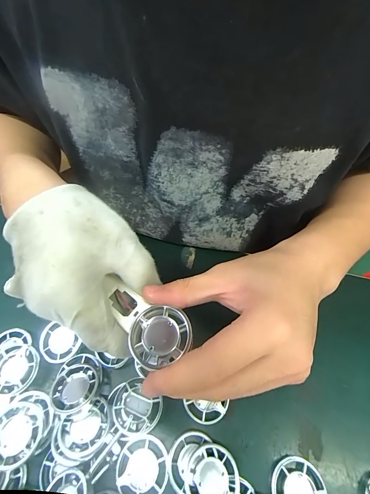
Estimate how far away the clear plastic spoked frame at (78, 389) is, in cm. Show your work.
Opposite edges: (73, 365), (73, 413)
Real span ≈ 4.0 cm
Span in pixels = 413 − 365 = 48 px
Focal length ≈ 270 px
Distance = focal length × real span ÷ span in pixels = 270 × 4.0 ÷ 48 = 22.5 cm
